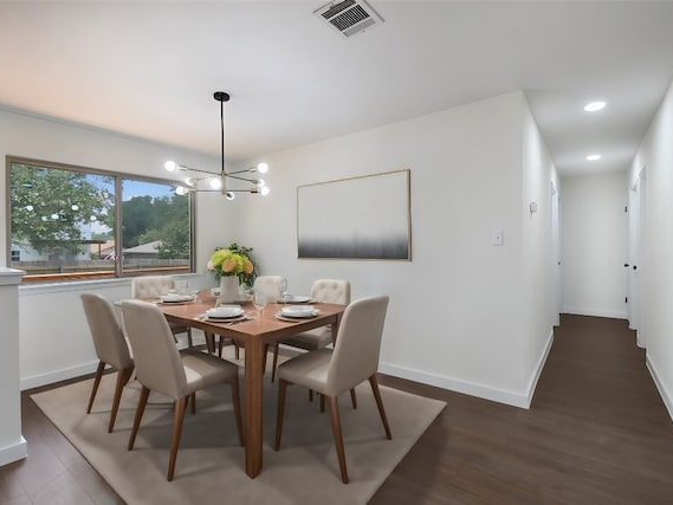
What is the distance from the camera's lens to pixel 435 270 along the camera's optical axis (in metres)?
3.11

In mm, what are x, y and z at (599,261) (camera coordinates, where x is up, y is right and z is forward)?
(-157, 4388, 5845)

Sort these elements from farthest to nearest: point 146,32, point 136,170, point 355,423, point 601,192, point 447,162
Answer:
point 601,192
point 136,170
point 447,162
point 355,423
point 146,32

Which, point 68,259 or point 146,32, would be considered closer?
point 146,32

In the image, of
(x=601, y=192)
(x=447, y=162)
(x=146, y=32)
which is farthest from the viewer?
(x=601, y=192)

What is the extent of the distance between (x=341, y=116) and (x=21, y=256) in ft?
10.4

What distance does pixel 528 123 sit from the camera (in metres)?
2.90

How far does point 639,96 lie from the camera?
278cm

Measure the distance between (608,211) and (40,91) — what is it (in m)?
7.47

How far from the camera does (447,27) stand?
1893mm

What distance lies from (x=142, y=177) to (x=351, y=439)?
3.52 metres

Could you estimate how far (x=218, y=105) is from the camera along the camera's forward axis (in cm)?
287

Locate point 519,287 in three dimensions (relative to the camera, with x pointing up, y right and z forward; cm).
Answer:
(-27, 142, 269)

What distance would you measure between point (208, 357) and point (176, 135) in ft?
8.27

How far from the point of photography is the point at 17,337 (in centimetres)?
199

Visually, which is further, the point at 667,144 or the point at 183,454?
the point at 667,144

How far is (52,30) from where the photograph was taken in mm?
1850

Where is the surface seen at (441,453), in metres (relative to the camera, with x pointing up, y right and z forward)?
(-1.18, 0.62, 2.03)

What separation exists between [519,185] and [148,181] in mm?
3826

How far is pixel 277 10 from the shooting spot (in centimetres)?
173

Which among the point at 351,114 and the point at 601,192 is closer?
the point at 351,114

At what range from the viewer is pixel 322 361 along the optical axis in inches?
86.2

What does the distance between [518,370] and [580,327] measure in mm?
3313
